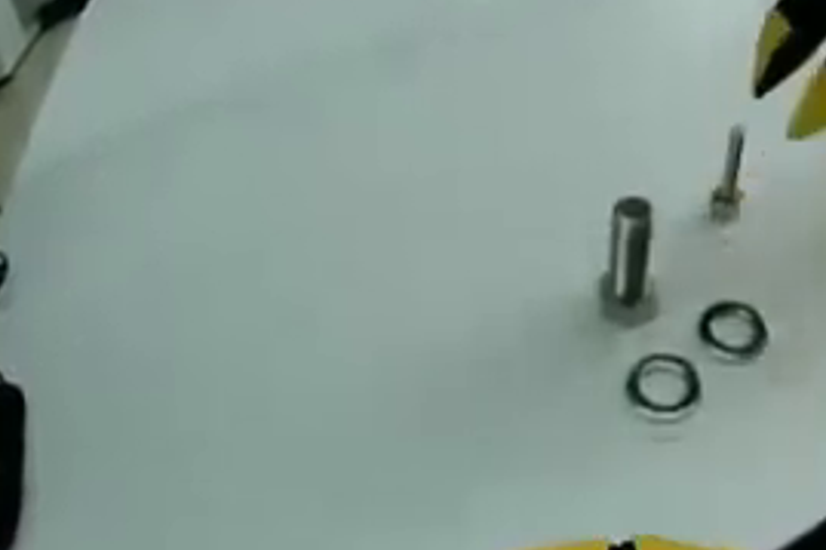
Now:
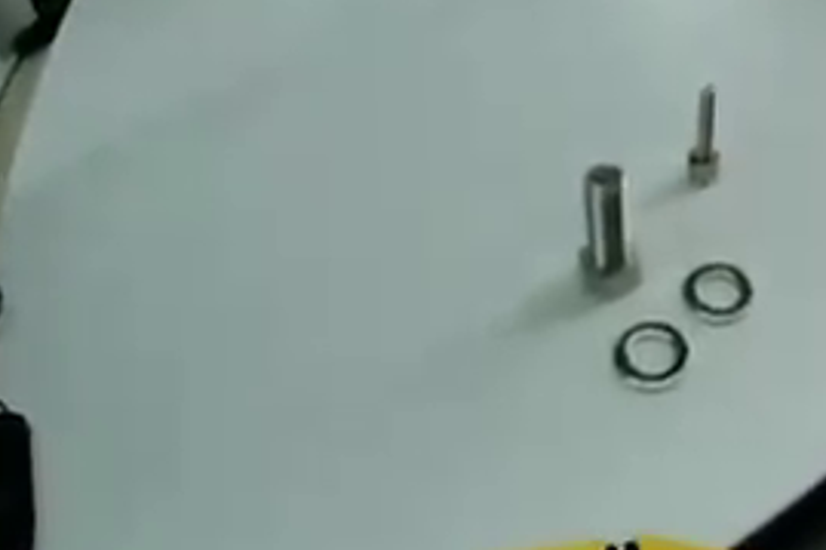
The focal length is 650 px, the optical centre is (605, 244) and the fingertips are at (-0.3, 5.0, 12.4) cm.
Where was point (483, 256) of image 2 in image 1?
[501, 275]
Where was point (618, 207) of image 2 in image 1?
[644, 240]
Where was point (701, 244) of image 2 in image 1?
[720, 281]
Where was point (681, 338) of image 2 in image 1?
[693, 373]
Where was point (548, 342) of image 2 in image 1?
[560, 366]
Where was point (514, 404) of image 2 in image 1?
[523, 424]
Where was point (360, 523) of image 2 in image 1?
[359, 529]
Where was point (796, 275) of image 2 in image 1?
[811, 320]
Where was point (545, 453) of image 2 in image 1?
[550, 474]
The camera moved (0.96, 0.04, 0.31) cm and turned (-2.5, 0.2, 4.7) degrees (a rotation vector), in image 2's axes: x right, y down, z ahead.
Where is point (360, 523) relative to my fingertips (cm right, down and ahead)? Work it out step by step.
In image 1: (359, 529)
Lens distortion: too large to triangulate
Estimated depth ≈ 25.4 cm
Right of the camera ≈ -10.8 cm
Down from the camera ≈ 12.3 cm
Offset = (right, down, depth) - fingertips = (-10.8, 12.3, 25.4) - (-0.3, 5.0, 12.4) = (-10.5, 7.3, 13.0) cm
If I closed now, would that point be between the fingertips? no
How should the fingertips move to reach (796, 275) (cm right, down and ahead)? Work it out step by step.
In image 1: (811, 320)
Lens distortion: too large to triangulate
Estimated depth ≈ 33.2 cm
Right of the camera ≈ 10.1 cm
Down from the camera ≈ 1.6 cm
Offset = (right, down, depth) - fingertips = (10.1, 1.6, 33.2) - (-0.3, 5.0, 12.4) = (10.4, -3.4, 20.8) cm
If I closed now, would that point be between the fingertips? no
